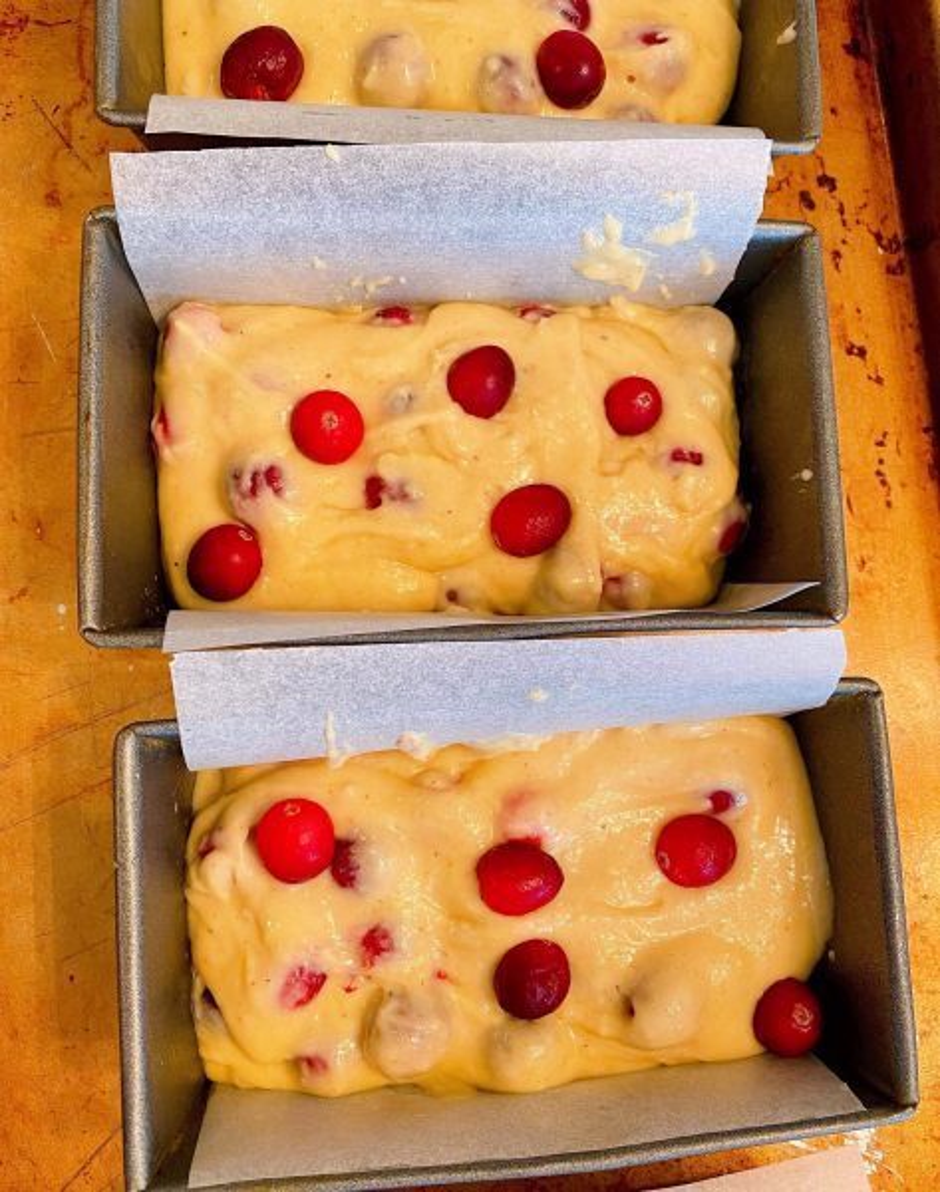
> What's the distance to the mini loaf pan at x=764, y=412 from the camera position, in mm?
416
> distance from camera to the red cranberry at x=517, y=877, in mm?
385
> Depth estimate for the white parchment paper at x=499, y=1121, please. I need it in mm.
376
